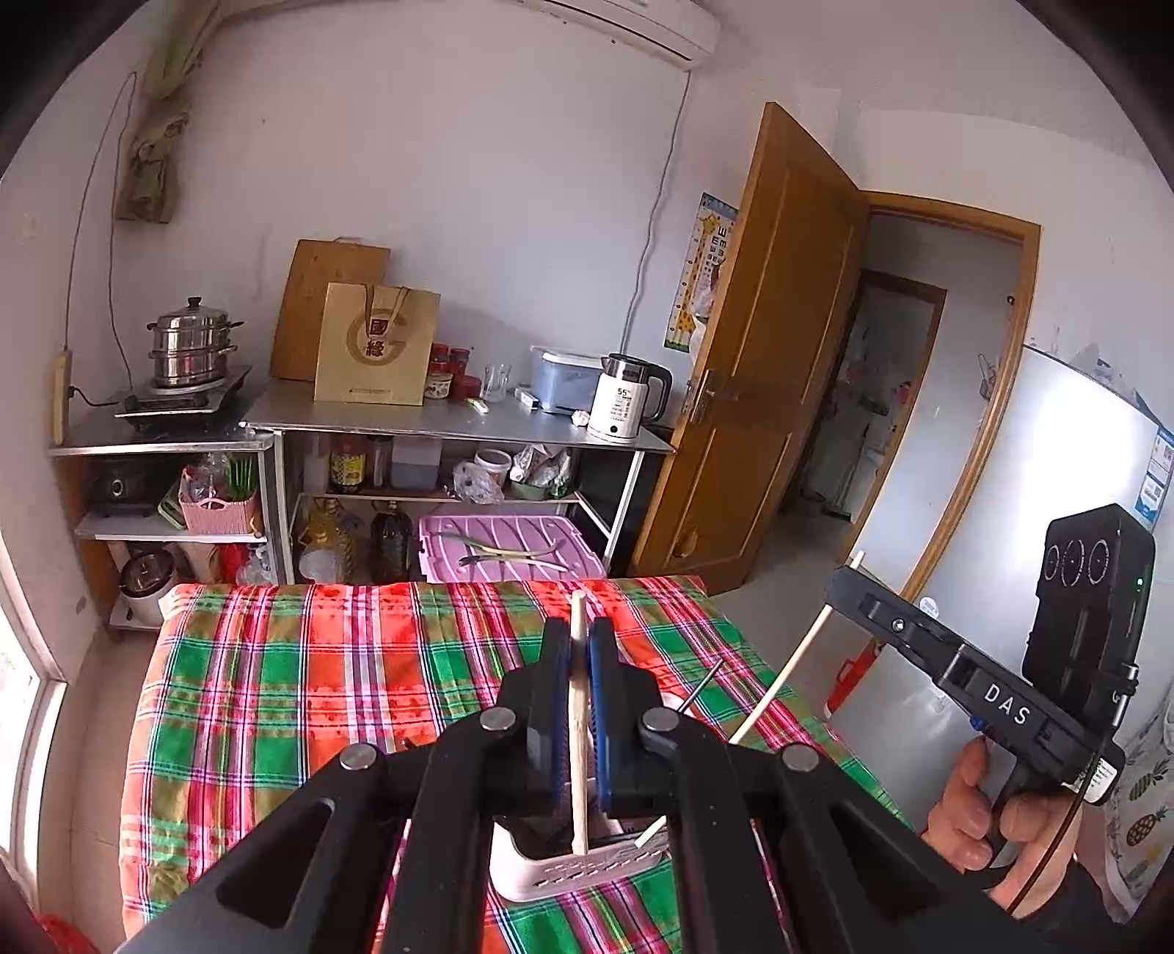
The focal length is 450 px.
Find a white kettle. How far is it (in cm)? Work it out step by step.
Pixel: (621, 395)
Edge pixels: (621, 440), (639, 360)
Apparent size = √((639 − 621)² + (440 − 360)²) = 82 px
Actual size ≈ 23.7 cm
Distance = focal length × actual size ÷ apparent size = 450 × 23.7 ÷ 82 = 130.1 cm
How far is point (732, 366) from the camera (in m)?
1.351
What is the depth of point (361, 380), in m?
1.070
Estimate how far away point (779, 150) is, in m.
0.983
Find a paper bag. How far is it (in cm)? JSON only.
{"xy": [376, 332], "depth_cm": 102.4}
